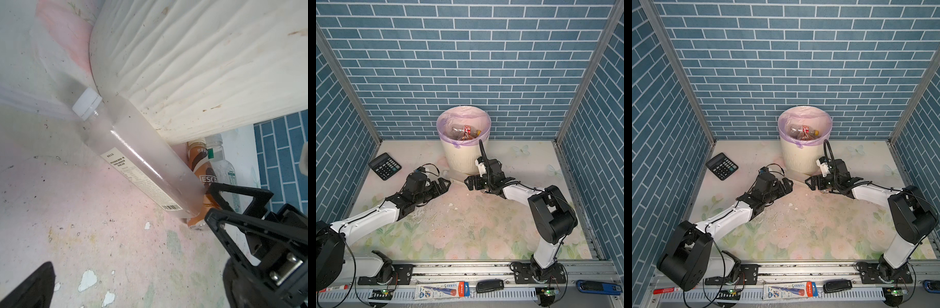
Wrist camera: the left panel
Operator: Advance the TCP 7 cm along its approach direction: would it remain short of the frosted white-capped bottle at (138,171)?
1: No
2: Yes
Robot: 2
